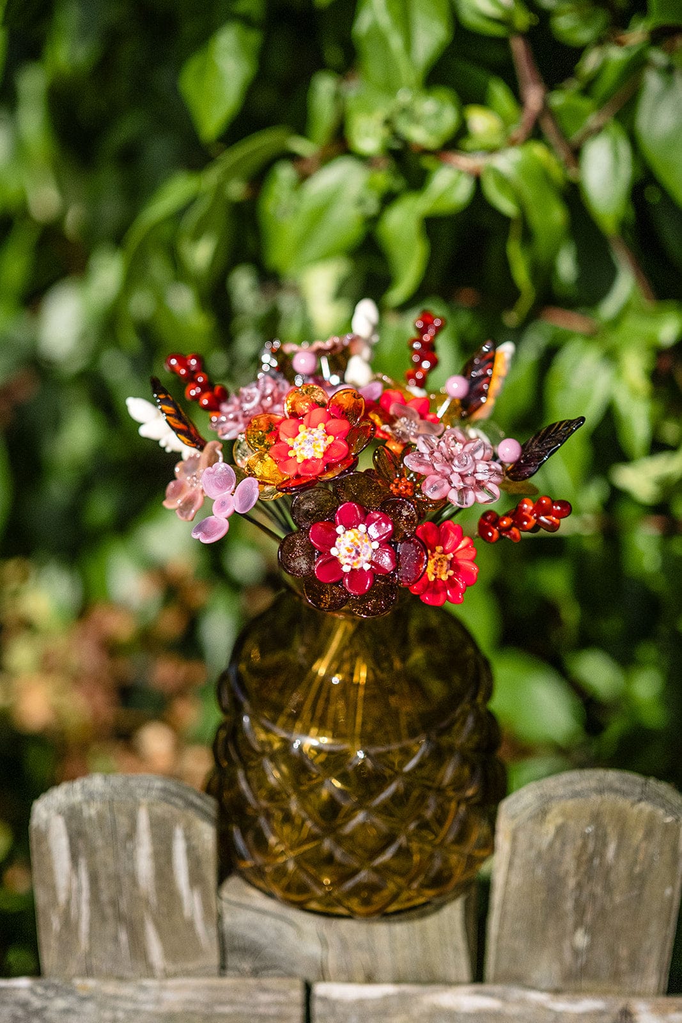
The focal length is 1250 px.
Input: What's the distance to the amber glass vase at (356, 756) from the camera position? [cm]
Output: 42.2 centimeters
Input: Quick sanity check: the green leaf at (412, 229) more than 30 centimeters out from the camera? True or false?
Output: true
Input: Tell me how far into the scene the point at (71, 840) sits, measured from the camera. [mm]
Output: 450 millimeters
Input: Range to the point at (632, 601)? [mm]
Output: 727 millimeters
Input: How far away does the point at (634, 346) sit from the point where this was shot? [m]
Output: 0.607 meters
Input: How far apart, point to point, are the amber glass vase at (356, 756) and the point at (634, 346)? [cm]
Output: 28.2 centimeters
